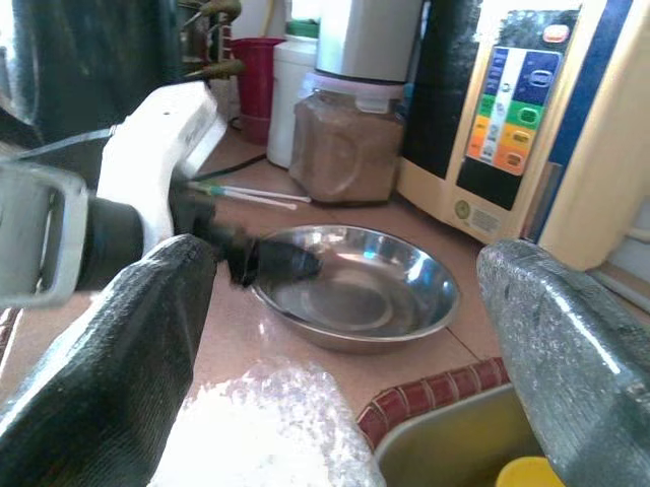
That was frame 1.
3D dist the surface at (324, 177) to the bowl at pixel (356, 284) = 16.8 cm
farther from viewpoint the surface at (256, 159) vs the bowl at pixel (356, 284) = the surface at (256, 159)
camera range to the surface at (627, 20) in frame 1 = 27.7 cm
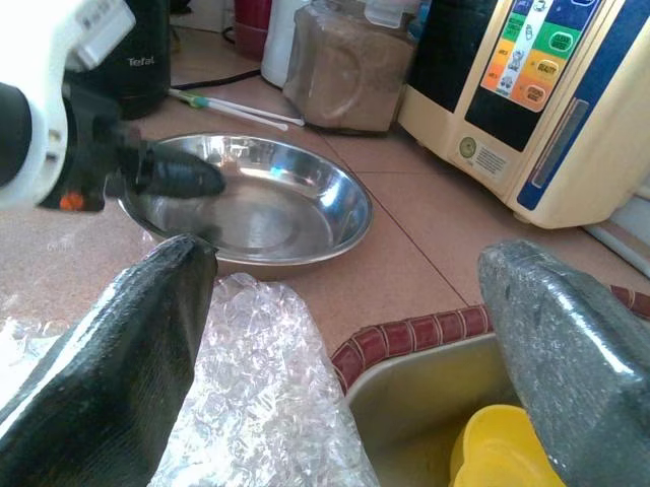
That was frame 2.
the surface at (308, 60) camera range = 42.8 cm
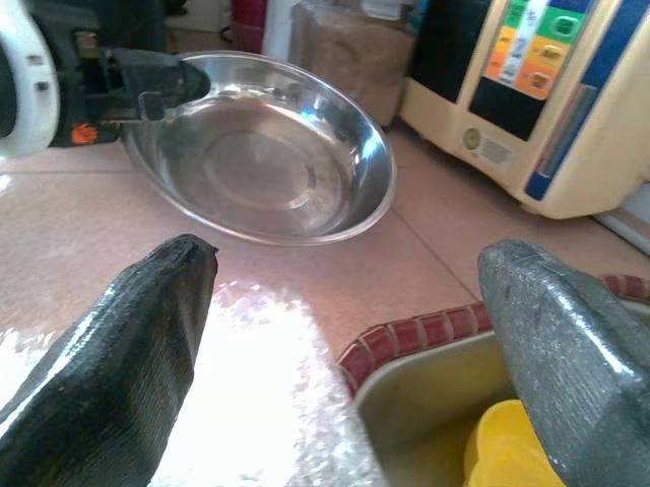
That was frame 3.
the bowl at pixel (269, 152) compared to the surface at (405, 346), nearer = the surface at (405, 346)
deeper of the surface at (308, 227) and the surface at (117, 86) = the surface at (308, 227)
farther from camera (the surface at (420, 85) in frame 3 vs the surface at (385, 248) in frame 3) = the surface at (420, 85) in frame 3
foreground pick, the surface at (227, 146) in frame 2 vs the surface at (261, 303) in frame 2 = the surface at (261, 303) in frame 2
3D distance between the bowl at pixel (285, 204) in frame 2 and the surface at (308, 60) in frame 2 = 19.7 cm
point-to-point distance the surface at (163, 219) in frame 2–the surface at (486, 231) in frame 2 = 26.6 cm
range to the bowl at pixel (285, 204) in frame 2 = 31.7 cm
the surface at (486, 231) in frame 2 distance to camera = 35.8 cm
